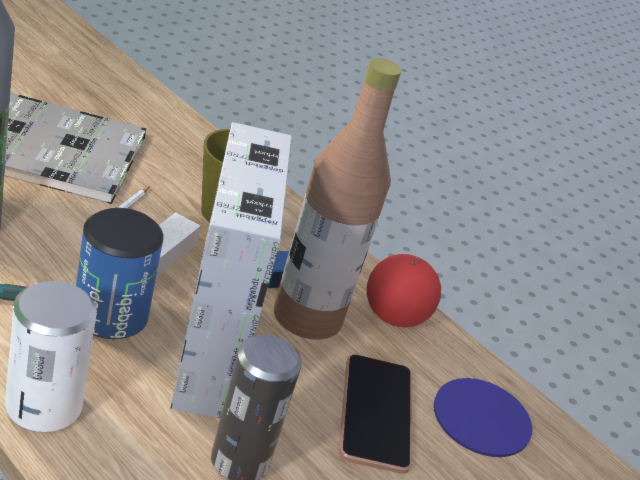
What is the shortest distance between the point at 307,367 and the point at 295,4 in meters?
2.88

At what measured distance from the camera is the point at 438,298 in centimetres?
108.5

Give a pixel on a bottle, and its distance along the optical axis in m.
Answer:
[339,215], 0.968 m

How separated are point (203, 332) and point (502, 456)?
325 millimetres

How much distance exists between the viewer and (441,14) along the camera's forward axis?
13.090 ft

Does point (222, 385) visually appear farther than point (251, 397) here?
Yes

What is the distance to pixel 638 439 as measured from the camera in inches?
90.42

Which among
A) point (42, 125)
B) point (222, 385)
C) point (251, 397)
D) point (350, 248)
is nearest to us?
point (251, 397)

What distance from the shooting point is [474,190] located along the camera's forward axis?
9.806ft

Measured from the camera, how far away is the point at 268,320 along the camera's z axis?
1068 millimetres

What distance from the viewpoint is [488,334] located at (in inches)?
97.15

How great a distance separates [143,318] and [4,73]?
0.27 meters

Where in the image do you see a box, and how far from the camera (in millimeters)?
(233,265), 838 millimeters

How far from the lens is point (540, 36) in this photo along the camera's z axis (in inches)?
159.63

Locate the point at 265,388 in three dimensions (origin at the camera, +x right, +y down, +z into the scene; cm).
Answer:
(-4.3, 11.8, 81.7)

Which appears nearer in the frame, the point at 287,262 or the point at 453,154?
the point at 287,262

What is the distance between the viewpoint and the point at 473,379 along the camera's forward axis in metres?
1.07

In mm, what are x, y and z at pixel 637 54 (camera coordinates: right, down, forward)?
(1287, -752, 4151)

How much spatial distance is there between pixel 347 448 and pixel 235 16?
278.2 centimetres
